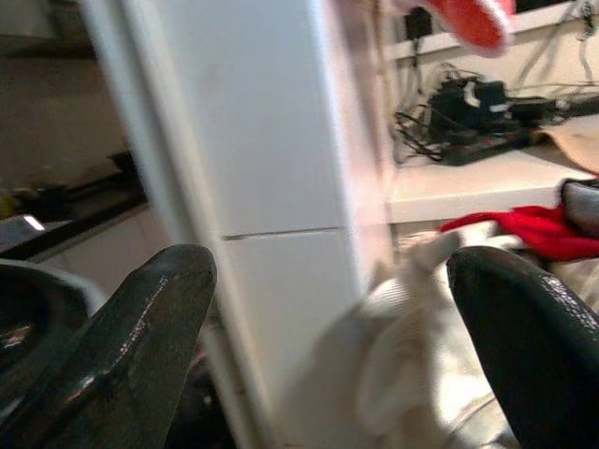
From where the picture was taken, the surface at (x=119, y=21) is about 295 mm away.
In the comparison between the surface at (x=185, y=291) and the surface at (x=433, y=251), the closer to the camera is the surface at (x=185, y=291).
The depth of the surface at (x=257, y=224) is 346 mm.
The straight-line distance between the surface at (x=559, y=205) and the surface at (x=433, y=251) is 116 mm.
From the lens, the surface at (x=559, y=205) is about 317 mm away.
